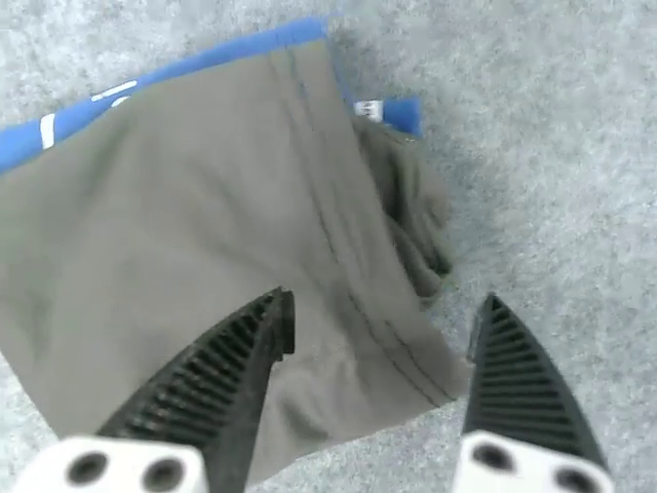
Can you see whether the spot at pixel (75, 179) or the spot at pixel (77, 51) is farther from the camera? Farther: the spot at pixel (77, 51)
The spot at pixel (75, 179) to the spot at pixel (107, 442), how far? Just about 105mm.
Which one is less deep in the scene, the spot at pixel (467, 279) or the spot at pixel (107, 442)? the spot at pixel (107, 442)
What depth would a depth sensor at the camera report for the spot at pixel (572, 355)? The depth is 208mm.
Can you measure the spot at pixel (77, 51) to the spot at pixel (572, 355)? Roughly 247mm in a straight line.
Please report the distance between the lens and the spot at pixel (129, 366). 153mm, roughly.
